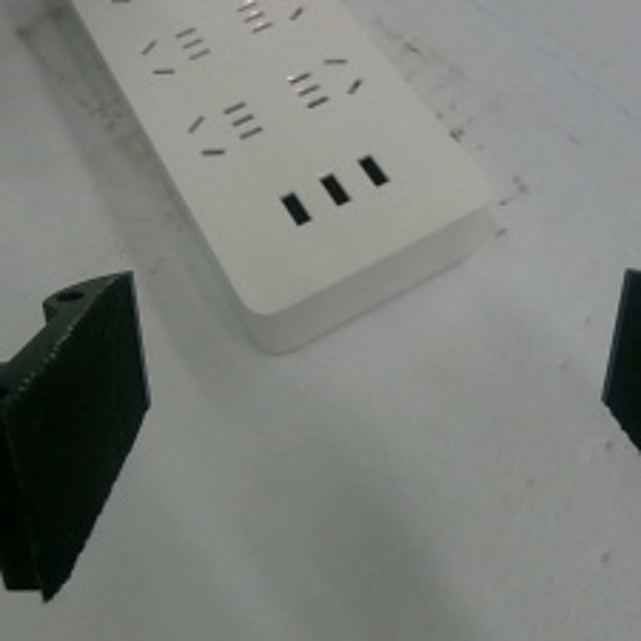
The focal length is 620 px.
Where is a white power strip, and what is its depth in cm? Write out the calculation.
Location: (334, 192)
Endpoints: (172, 181), (388, 65)
Apparent size = √((388 − 172)² + (181 − 65)²) = 245 px
Actual size ≈ 8.4 cm
Depth = focal length × actual size / apparent size = 620 × 8.4 / 245 = 21.3 cm
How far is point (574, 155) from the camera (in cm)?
23.2
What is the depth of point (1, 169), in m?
0.24
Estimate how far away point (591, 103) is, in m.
0.24
